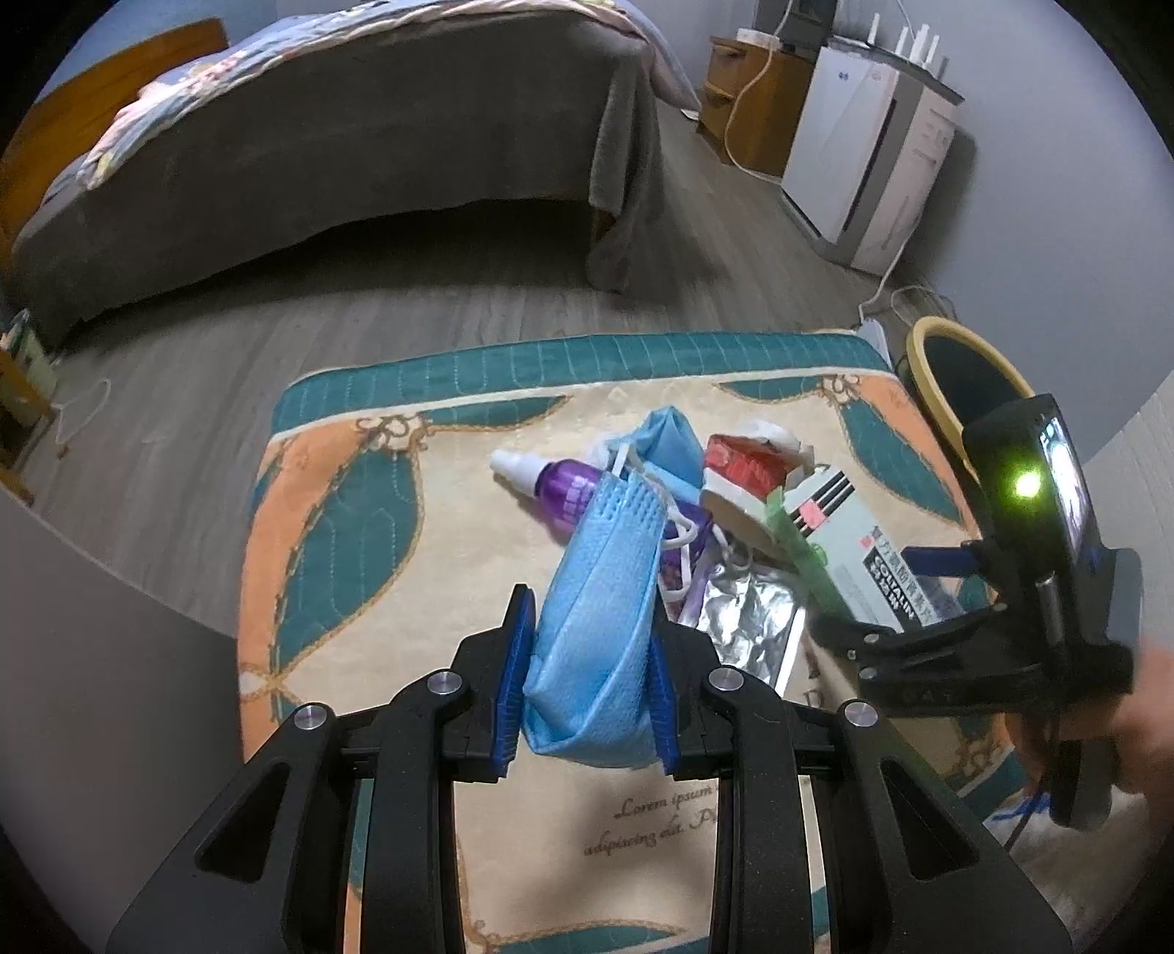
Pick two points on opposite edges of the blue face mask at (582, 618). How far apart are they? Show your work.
Real span ≈ 2.3 cm
Endpoints: (540, 616), (650, 622)
Span in the image = √((650 - 540)² + (622 - 616)²) = 110 px
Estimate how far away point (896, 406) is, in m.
0.315
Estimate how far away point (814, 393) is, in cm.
31.0
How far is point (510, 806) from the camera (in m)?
0.171
